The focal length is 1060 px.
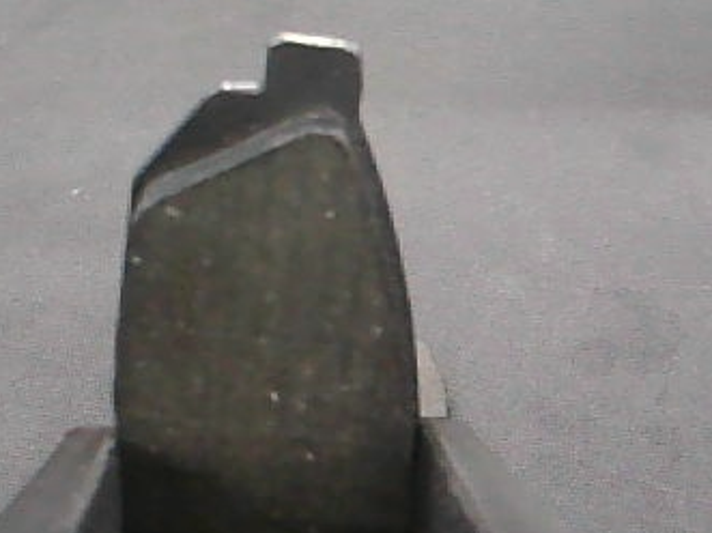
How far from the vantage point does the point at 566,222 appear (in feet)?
1.87

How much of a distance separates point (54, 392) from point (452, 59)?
38.1 cm

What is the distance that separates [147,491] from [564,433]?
1.164 ft

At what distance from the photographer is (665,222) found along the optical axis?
0.57m

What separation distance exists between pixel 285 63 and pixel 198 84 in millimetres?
599

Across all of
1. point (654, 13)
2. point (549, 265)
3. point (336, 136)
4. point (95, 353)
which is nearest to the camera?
point (336, 136)

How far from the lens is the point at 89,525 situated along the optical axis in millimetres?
101

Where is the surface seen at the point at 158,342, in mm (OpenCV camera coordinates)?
(-22, 8, 115)

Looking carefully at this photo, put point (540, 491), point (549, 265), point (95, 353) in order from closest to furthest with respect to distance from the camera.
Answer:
1. point (540, 491)
2. point (95, 353)
3. point (549, 265)

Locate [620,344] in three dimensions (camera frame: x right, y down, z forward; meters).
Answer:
(0.118, 0.035, 0.492)

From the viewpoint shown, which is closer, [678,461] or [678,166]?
[678,461]

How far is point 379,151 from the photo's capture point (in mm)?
637

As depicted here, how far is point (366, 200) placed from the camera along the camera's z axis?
116 millimetres

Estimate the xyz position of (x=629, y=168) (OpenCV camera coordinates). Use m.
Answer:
(0.152, -0.055, 0.611)

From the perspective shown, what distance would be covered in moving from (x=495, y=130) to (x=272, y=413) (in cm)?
55.3

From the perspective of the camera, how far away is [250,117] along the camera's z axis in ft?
0.40

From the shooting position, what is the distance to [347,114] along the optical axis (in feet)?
0.39

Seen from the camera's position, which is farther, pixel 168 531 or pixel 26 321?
pixel 26 321

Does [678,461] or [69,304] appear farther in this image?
[69,304]

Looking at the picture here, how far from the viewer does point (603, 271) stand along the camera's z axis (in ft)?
1.76

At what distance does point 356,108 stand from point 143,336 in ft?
0.12

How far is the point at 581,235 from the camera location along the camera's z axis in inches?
22.06

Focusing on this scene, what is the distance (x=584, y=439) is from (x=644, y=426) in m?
0.03
